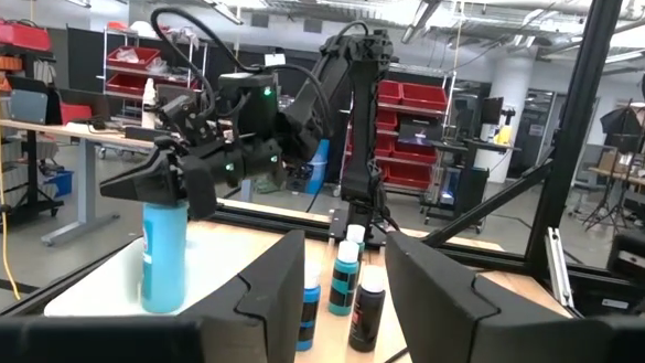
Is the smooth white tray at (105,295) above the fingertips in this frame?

No

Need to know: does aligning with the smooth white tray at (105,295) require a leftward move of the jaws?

Yes

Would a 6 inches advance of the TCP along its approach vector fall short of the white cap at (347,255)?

Yes

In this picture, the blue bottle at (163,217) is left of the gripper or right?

Left

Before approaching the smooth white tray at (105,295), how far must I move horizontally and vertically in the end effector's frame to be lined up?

Left: 9.4 inches / down: 7.3 inches

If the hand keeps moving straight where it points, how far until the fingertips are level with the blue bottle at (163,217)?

10.7 inches

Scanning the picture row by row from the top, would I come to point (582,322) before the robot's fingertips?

No

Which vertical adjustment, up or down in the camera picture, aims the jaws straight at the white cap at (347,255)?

Down

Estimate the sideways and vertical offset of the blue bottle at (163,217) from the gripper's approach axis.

Left: 7.2 inches / down: 4.5 inches

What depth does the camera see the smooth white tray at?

15.1 inches

